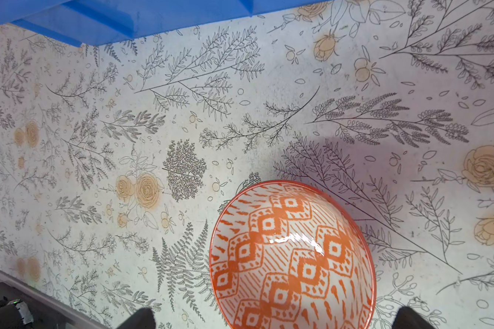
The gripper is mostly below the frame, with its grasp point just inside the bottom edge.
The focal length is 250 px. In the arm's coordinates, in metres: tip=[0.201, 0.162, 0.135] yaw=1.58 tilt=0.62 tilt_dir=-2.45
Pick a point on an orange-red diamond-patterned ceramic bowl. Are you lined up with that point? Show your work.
Orange-red diamond-patterned ceramic bowl: pixel (292, 267)
Spot straight below the gripper: (330, 250)
Offset right in the image: about -0.033 m
Offset up in the image: about -0.018 m
Image right, in the arm's axes = (cos(yaw), sin(yaw)) = (cos(1.58), sin(1.58)) = (-0.009, 1.000)
Image up, in the arm's axes = (-sin(yaw), cos(yaw)) = (-1.000, -0.009)
Move = offset right * image right + offset up * image up = -0.033 * (-0.009, 1.000) + (-0.018) * (-1.000, -0.009) = (0.018, -0.033) m
New position = tip + move = (0.201, 0.162) + (0.018, -0.033) = (0.219, 0.129) m
Length of the move = sqrt(0.018^2 + (-0.033)^2) = 0.038 m
Lined up (within 0.02 m)? 0.038 >= 0.02, so no
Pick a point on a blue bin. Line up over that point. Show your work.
Blue bin: pixel (119, 8)
Spot straight below the gripper: (330, 250)
Offset right in the image: about -0.179 m
Offset up in the image: about 0.198 m
Image right, in the arm's axes = (cos(yaw), sin(yaw)) = (cos(1.58), sin(1.58)) = (-0.009, 1.000)
Image up, in the arm's axes = (-sin(yaw), cos(yaw)) = (-1.000, -0.009)
Move = offset right * image right + offset up * image up = -0.179 * (-0.009, 1.000) + 0.198 * (-1.000, -0.009) = (-0.196, -0.181) m
New position = tip + move = (0.201, 0.162) + (-0.196, -0.181) = (0.005, -0.019) m
Length of the move = sqrt((-0.196)^2 + (-0.181)^2) = 0.267 m
Lined up already (within 0.02 m)? 0.267 >= 0.02, so no
